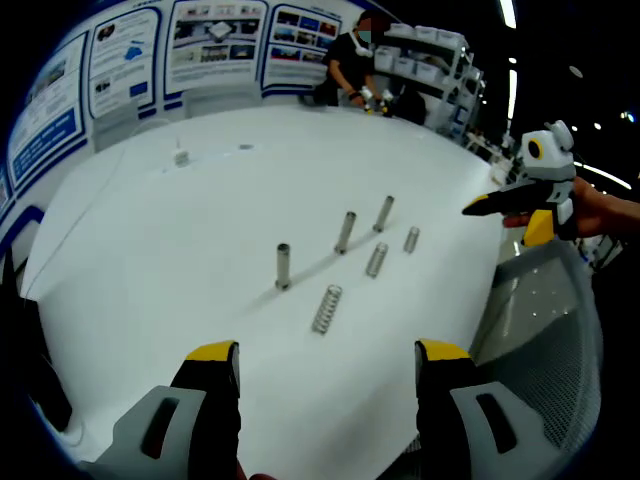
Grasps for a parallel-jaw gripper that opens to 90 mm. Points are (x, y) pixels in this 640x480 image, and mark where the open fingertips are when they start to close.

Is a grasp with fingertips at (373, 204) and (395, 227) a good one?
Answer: Yes

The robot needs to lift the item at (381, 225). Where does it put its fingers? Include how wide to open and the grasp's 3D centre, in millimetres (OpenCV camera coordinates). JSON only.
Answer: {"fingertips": [[369, 215], [395, 214]], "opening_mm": 46, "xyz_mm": [85, -43, 293]}

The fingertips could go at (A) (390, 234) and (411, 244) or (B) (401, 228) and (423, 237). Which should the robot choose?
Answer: B

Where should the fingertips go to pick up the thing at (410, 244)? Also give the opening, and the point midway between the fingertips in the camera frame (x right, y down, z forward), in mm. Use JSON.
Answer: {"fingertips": [[395, 233], [426, 246]], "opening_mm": 53, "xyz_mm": [134, -8, 304]}

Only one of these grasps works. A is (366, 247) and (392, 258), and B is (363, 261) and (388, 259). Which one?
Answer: A

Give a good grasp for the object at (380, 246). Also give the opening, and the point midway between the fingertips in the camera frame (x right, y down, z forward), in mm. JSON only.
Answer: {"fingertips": [[363, 254], [389, 266]], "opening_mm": 38, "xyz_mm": [67, 19, 262]}

